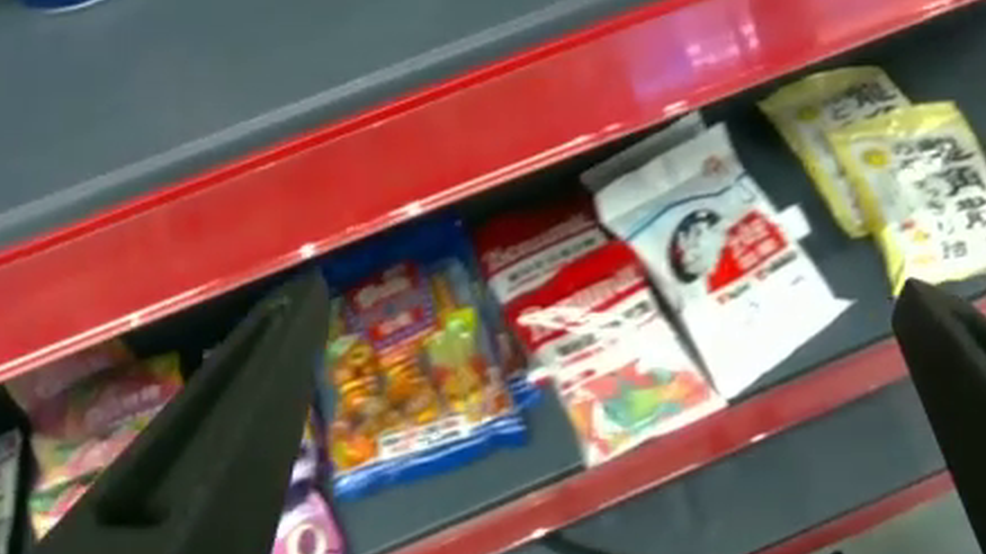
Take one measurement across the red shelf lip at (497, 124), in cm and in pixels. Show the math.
Physical span ≈ 3.7 cm
Edges: (477, 70), (516, 174)
Span in pixels = √((516 − 477)² + (174 − 70)²) = 111 px
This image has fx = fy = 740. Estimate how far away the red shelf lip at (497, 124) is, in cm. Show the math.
Distance from the camera = focal length × physical span / span in pixels = 740 × 3.7 / 111 = 24.7 cm
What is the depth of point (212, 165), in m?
0.25
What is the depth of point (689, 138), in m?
0.69
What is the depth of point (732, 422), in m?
0.63
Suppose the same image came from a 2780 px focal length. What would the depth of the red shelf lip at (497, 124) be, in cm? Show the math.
Distance from the camera = focal length × physical span / span in pixels = 2780 × 3.7 / 111 = 92.7 cm
